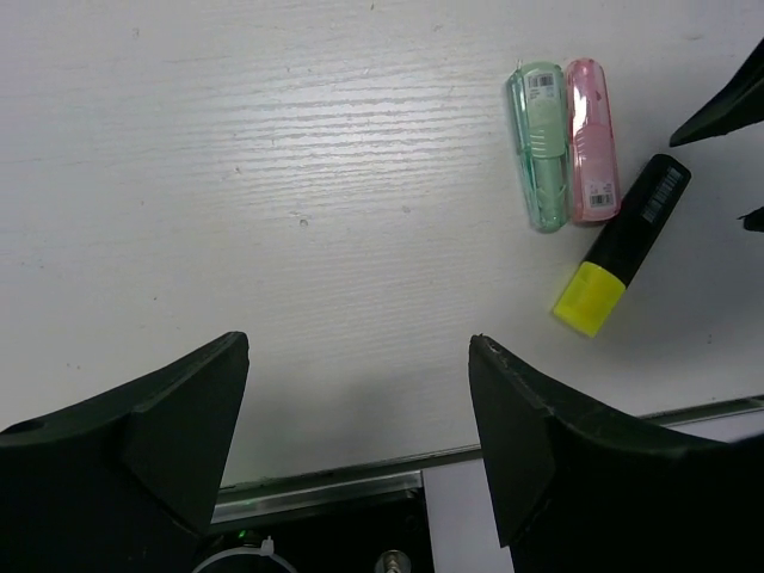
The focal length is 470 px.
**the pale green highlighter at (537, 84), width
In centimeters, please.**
about 2.6 centimeters

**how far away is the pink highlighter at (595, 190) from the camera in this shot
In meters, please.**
about 0.243 meters

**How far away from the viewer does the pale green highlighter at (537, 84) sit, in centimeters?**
about 23.6 centimeters

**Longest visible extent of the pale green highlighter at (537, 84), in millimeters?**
about 84 millimeters

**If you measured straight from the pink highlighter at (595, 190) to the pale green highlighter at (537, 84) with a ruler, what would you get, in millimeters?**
about 62 millimeters

